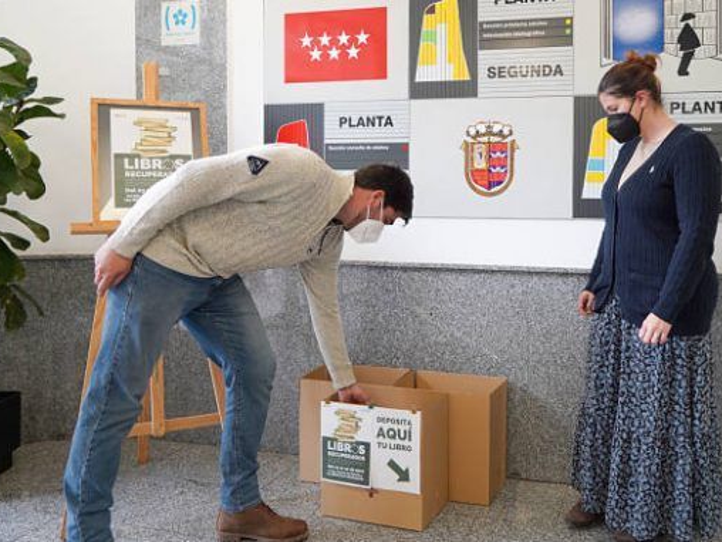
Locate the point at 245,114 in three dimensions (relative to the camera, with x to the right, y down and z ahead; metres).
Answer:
(-0.41, -0.56, 2.91)

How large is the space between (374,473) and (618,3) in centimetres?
159

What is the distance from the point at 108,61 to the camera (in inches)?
119

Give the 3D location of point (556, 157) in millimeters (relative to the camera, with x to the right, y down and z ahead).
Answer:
(621, -361, 2539)

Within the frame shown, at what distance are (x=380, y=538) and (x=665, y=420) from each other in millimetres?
833

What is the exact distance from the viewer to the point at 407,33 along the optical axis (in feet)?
8.78

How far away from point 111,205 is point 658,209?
1.66 m

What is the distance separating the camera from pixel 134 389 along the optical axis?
1.89 m

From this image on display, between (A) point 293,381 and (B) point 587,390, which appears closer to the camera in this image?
(B) point 587,390

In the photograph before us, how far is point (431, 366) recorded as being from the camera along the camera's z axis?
2.73 meters

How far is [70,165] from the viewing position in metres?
3.04

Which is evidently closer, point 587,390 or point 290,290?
point 587,390

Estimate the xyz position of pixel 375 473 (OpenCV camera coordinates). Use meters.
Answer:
(0.04, 0.58, 2.31)

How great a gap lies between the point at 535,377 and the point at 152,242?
135 cm

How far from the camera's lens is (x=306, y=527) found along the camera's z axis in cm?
224

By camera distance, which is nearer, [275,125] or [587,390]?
[587,390]

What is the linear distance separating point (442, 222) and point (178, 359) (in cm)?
113

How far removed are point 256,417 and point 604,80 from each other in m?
1.26

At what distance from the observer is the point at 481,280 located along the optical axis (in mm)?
2652

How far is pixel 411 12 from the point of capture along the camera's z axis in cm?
267

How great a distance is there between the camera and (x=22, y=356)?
10.1 ft
